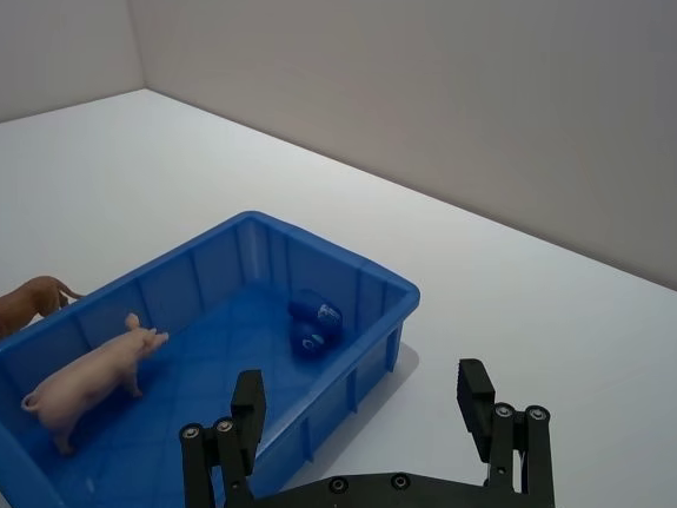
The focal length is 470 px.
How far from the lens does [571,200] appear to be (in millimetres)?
480

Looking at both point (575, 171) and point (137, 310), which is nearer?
point (137, 310)

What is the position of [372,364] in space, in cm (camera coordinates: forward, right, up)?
(32.0, 2.4, -7.7)

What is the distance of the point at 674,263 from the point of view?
0.442 m

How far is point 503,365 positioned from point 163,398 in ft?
0.846

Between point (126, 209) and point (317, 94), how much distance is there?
0.290m

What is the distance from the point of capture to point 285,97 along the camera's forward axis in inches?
26.87

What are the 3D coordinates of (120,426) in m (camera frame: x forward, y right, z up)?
(0.312, -0.147, -0.116)

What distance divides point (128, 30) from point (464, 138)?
653 millimetres

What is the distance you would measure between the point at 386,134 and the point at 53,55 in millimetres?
576

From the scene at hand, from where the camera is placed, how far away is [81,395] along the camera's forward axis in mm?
288

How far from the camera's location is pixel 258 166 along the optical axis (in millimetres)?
638

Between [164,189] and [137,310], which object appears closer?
[137,310]

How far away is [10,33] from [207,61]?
287 millimetres

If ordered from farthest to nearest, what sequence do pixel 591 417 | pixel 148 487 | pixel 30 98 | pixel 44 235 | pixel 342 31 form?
1. pixel 30 98
2. pixel 342 31
3. pixel 44 235
4. pixel 591 417
5. pixel 148 487

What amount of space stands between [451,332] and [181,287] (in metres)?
0.224

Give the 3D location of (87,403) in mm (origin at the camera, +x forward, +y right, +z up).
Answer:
(292, -158, -94)

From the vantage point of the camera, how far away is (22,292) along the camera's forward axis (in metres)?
0.353

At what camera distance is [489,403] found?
155 millimetres

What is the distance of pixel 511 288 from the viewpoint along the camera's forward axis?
1.438 feet

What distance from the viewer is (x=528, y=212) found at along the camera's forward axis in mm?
519

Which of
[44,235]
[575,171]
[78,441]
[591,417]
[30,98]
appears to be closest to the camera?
[78,441]

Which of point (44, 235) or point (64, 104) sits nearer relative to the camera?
point (44, 235)
